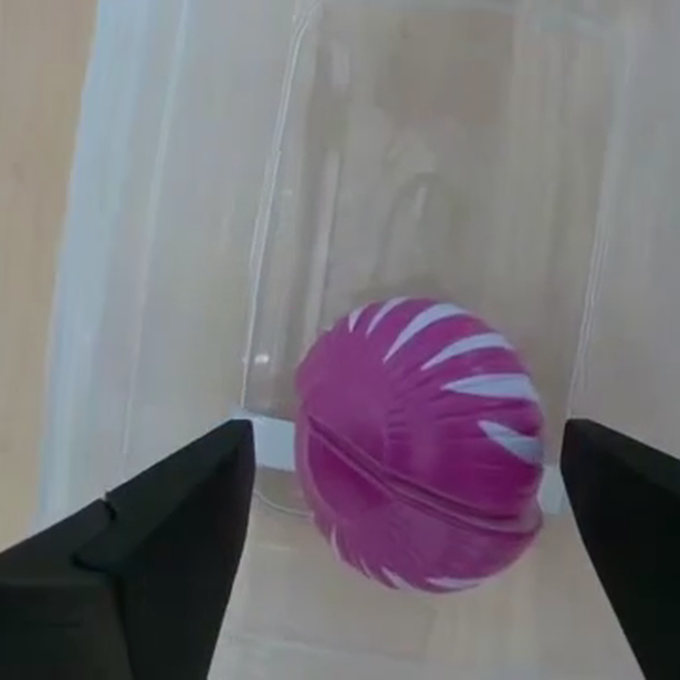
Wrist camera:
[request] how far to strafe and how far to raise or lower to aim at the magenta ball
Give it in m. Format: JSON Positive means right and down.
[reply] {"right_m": 0.001, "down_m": -0.004}
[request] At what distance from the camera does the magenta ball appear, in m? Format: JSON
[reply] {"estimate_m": 0.104}
